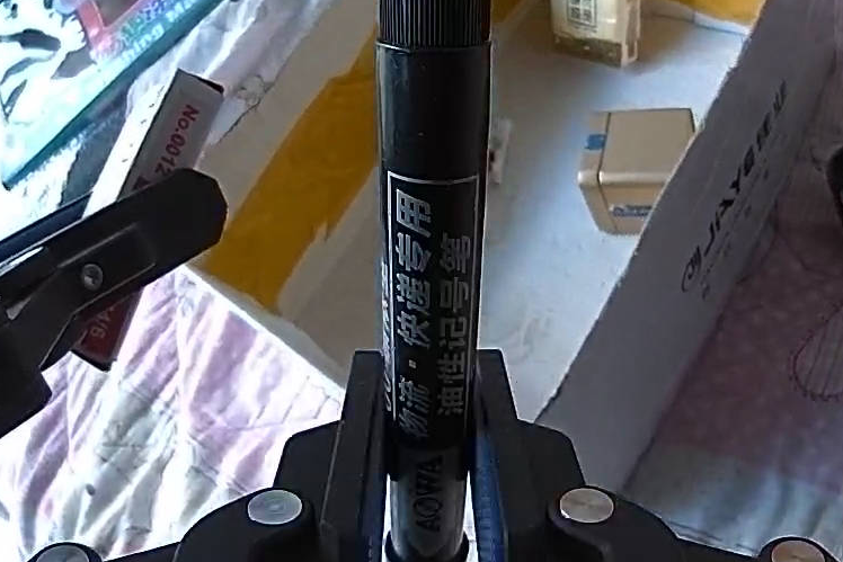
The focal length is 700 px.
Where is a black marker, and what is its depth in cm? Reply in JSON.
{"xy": [429, 17], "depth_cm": 7.7}
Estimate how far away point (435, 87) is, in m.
0.080
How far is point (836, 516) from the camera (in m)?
0.220
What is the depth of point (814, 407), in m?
0.251
